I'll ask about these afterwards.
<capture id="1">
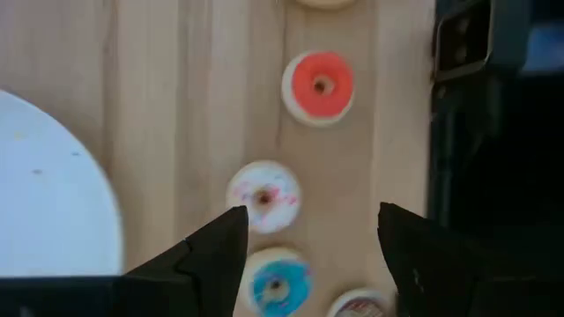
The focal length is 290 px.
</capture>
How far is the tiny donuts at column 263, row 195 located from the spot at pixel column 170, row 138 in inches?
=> 3.0
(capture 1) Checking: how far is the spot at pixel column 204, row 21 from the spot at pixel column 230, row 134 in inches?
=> 3.2
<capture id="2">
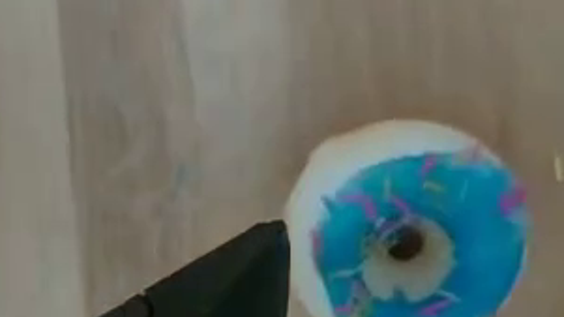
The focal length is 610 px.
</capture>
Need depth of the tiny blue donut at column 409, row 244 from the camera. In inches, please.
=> 4.8
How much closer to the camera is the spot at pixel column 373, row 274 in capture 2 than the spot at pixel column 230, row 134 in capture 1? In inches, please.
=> 3.2
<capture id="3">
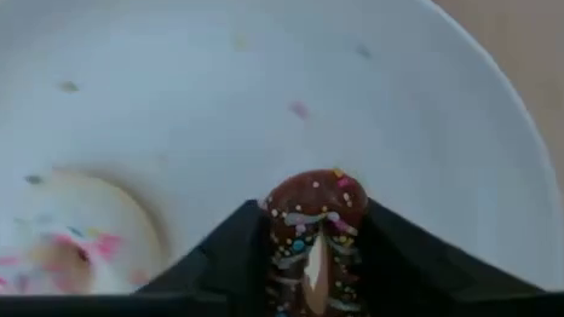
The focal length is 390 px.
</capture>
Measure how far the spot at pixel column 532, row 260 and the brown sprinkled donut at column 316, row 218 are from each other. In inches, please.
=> 2.9
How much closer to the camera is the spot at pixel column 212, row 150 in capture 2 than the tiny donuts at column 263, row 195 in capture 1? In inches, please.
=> 2.4
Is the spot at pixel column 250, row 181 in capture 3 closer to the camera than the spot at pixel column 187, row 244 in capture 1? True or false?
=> false
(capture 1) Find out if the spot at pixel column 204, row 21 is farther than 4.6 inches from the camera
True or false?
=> true
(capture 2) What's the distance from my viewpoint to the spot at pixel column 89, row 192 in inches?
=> 5.7
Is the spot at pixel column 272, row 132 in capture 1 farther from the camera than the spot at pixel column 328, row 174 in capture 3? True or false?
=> true
